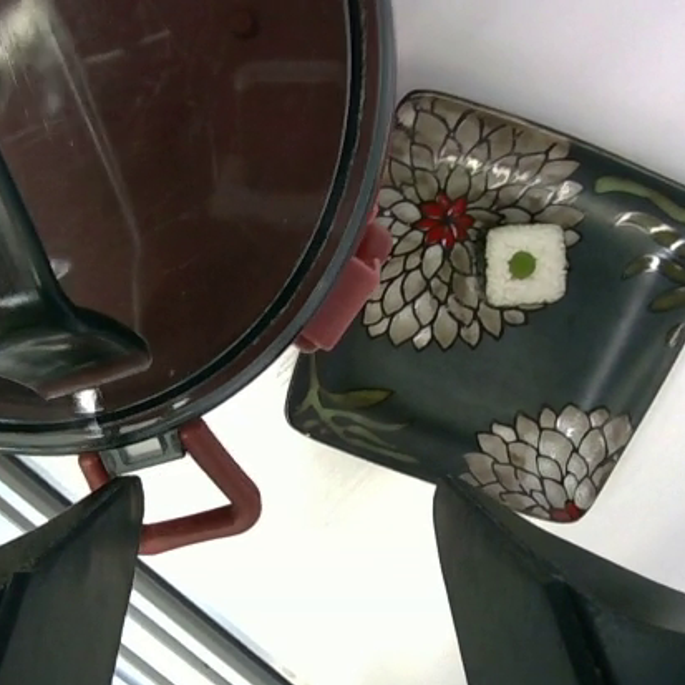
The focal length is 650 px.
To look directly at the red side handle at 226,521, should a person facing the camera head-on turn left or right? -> Right
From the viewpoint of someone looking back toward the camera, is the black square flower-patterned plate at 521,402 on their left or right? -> Left
